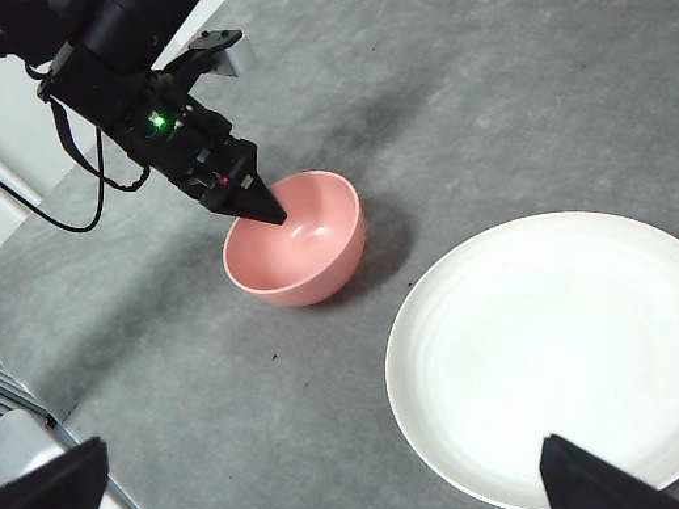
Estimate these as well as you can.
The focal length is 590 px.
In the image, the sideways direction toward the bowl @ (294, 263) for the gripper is left.
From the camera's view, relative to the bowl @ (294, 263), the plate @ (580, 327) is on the right.
